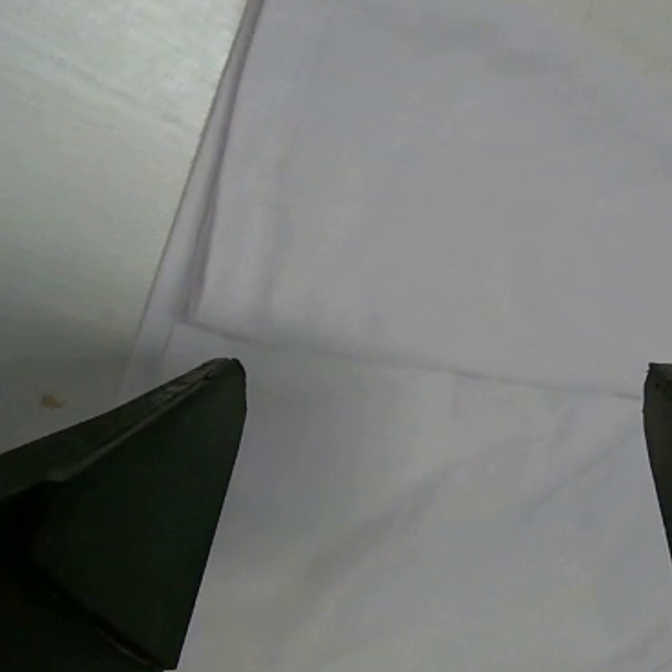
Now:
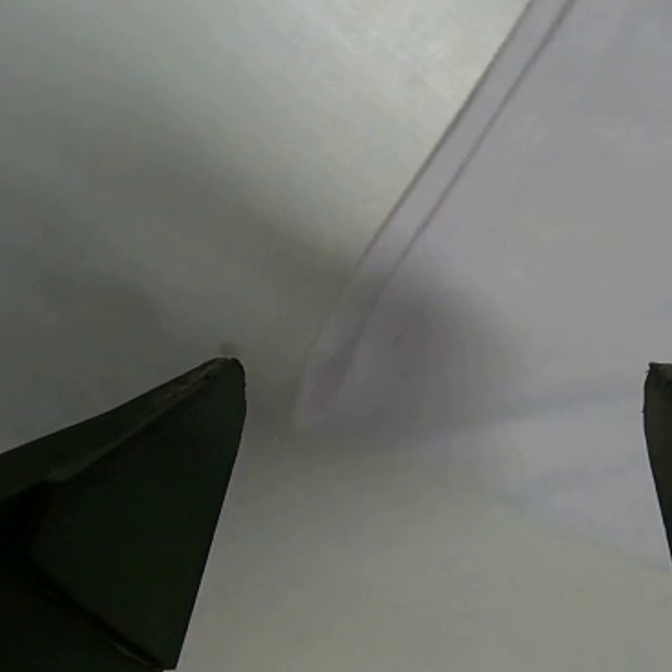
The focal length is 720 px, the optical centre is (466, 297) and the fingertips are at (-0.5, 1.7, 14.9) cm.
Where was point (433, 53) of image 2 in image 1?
[178, 85]
